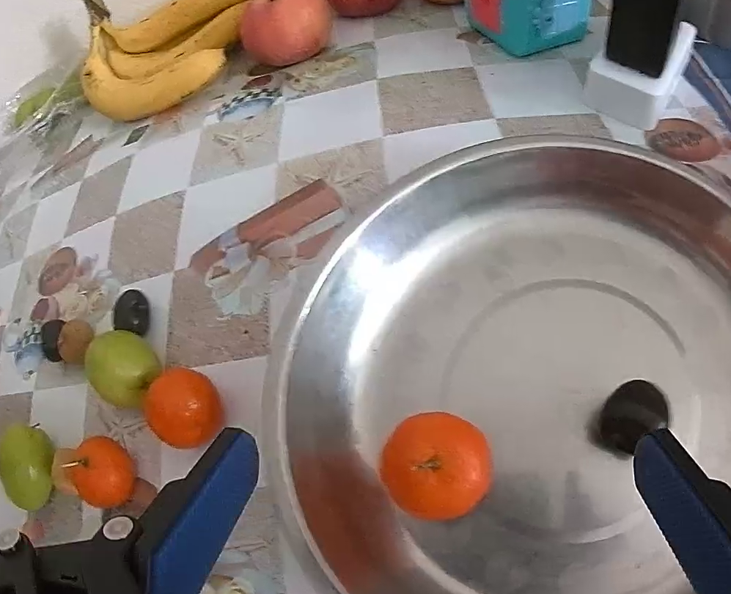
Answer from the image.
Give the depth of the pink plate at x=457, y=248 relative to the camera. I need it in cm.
No pink plate in view, so I can't say.
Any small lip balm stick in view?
nope
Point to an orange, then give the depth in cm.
x=436, y=464, 13.9 centimetres
